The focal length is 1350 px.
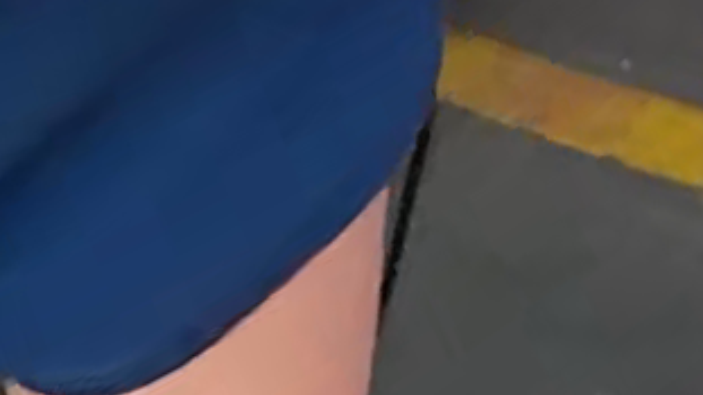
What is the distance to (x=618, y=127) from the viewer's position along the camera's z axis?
1.382m

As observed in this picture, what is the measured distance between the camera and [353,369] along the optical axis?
30.8 cm

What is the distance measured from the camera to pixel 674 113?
1439 millimetres

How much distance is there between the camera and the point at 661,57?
1495 millimetres

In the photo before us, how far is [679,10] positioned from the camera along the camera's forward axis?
1.464 metres

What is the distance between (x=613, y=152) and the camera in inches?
54.41

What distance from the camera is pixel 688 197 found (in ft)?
4.465

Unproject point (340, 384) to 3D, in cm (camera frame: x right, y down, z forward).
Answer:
(-0.2, 4.2, 30.7)

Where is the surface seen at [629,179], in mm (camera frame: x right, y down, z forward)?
(288, -18, 1383)

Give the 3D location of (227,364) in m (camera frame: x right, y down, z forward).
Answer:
(-0.024, 0.033, 0.275)

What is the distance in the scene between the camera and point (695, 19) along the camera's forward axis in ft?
4.790

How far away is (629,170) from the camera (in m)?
1.384
